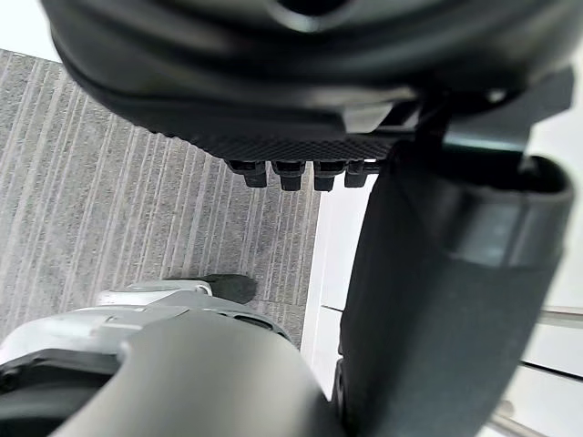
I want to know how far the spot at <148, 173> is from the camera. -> 603 mm
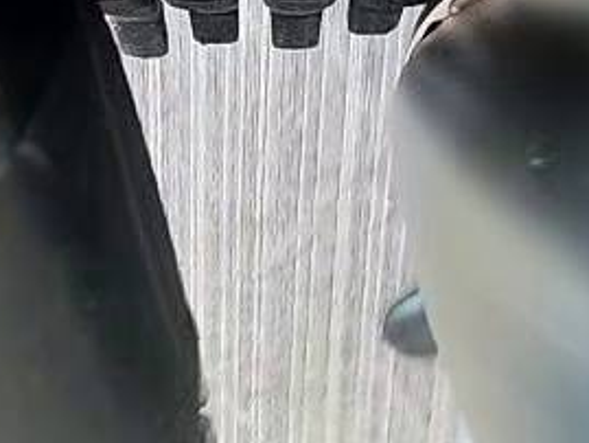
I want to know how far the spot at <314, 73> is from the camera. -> 615 mm
